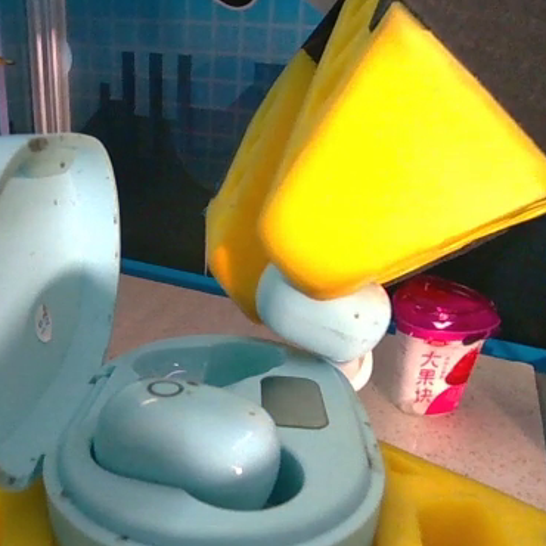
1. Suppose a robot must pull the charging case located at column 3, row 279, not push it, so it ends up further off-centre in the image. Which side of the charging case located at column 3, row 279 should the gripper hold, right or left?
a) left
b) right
a) left
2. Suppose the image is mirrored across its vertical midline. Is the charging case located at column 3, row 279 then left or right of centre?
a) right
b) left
a) right
